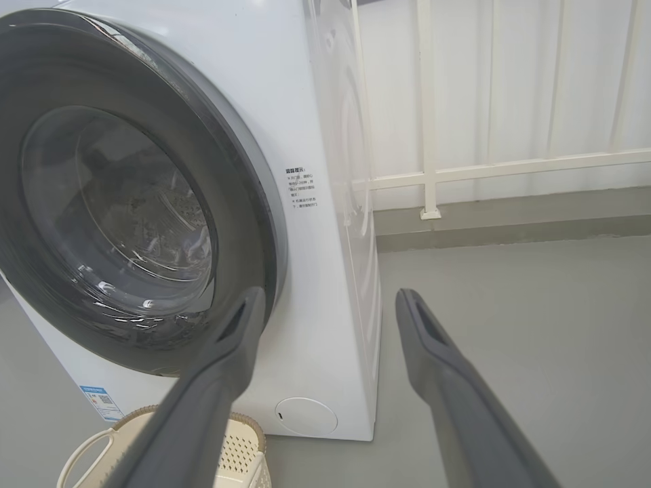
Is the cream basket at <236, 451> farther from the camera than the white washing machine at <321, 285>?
yes
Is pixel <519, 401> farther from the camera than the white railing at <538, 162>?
no
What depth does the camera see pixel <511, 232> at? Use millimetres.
roughly 1091 mm
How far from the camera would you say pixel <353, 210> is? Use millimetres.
roughly 493 mm
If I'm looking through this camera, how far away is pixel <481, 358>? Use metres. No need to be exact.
roughly 0.71 m
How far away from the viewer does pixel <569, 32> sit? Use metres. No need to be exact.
roughly 0.92 m
